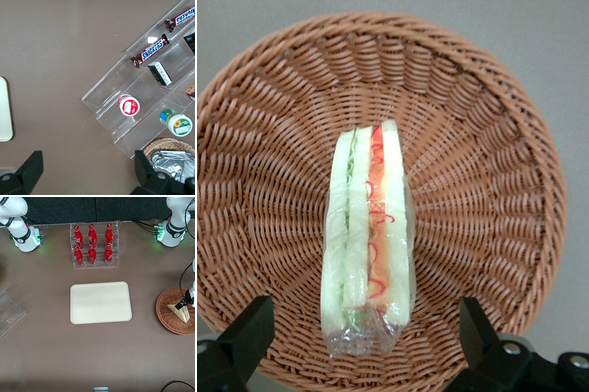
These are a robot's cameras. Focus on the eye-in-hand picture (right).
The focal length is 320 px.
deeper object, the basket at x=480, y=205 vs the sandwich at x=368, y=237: the basket
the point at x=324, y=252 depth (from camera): 185 millimeters
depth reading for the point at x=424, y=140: 260 millimeters
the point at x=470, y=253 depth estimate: 274 millimeters
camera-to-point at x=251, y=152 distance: 269 millimeters
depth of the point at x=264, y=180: 272 millimeters
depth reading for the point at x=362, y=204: 194 millimeters
